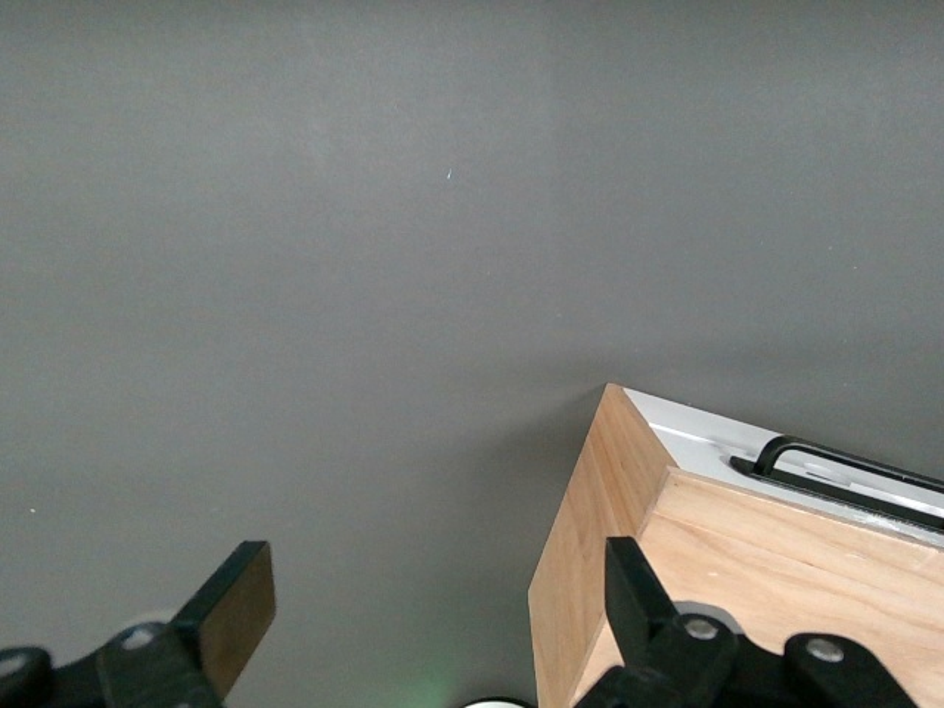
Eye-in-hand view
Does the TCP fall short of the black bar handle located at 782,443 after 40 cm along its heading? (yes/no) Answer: No
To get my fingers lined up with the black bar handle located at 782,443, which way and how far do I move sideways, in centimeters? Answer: 23.3 cm right
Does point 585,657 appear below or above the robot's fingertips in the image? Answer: Below
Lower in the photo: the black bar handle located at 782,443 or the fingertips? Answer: The fingertips
